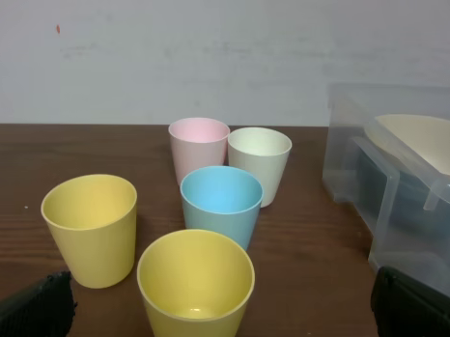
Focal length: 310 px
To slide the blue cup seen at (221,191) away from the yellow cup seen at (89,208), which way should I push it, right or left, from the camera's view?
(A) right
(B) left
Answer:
(A) right
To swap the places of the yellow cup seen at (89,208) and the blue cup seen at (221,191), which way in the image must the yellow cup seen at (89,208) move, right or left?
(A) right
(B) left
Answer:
(A) right
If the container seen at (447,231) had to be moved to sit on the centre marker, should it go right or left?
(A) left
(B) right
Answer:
(A) left
